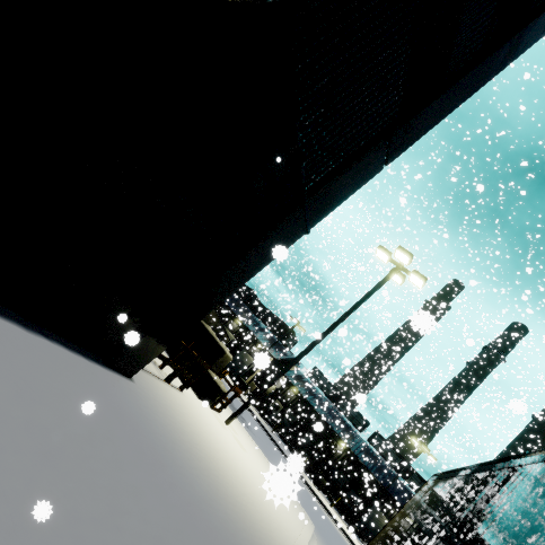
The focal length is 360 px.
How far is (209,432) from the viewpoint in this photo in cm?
1008

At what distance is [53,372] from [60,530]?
2.15 metres

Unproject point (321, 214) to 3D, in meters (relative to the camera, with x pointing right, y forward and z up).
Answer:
(1.03, 8.11, 1.28)

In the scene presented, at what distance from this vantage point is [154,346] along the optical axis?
6.93 m

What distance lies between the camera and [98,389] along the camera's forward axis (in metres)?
5.23

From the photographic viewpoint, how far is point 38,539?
2.44m

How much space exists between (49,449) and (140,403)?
11.3ft

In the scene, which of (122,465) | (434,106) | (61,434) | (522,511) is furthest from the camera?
(434,106)

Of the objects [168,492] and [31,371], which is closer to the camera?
[31,371]

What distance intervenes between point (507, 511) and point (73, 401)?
4.69 metres

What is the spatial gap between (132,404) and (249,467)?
23.6 feet

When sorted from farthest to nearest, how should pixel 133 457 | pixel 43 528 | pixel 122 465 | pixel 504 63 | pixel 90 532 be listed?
pixel 504 63 > pixel 133 457 > pixel 122 465 > pixel 90 532 > pixel 43 528

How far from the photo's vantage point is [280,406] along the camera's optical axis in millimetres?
52142

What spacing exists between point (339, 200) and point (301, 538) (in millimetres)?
9899

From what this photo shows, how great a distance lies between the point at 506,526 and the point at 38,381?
15.5ft

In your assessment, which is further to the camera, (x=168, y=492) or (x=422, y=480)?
(x=422, y=480)

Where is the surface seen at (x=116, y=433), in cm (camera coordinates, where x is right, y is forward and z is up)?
(-213, 474, -219)

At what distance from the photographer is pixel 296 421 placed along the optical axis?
50.8 m

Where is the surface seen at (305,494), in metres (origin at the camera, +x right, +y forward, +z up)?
(2.05, 24.29, -14.76)

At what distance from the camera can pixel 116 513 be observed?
347 centimetres

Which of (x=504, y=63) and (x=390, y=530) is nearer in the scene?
(x=390, y=530)

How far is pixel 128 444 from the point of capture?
4830mm

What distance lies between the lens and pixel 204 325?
588 inches
